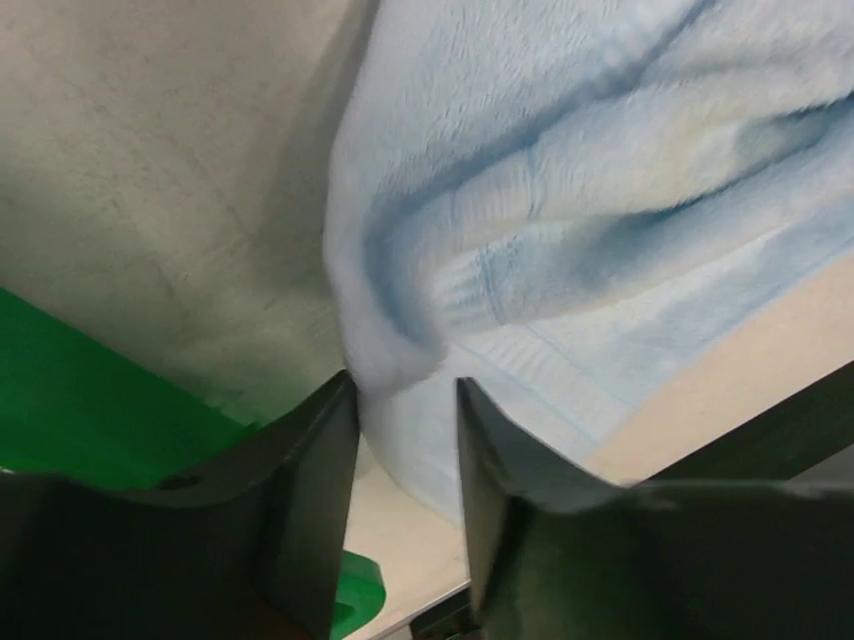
Quick check: fingertips to the towel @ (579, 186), along the approach axis, how far? Answer in a sentence. -> The approach-axis offset between the TCP and the towel is 3.8 cm.
Does the extended centerline of the gripper come within 4 cm of the towel? -> No
